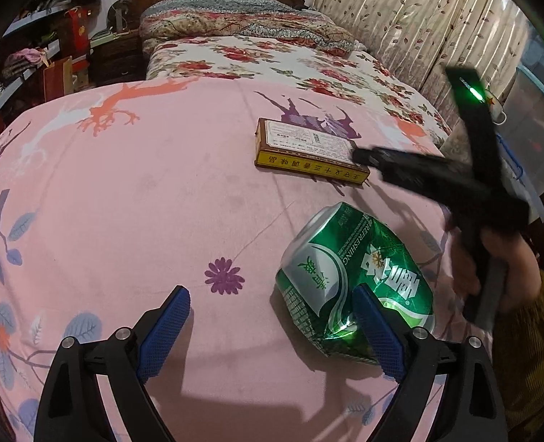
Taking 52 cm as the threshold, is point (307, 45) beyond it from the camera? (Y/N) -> Y
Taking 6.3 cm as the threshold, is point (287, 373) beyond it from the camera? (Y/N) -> Y
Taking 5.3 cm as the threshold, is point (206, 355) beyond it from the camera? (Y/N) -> Y
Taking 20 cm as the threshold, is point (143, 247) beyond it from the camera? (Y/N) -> N
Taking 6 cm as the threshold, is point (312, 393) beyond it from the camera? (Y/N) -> Y
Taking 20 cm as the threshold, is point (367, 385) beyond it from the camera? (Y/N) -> N
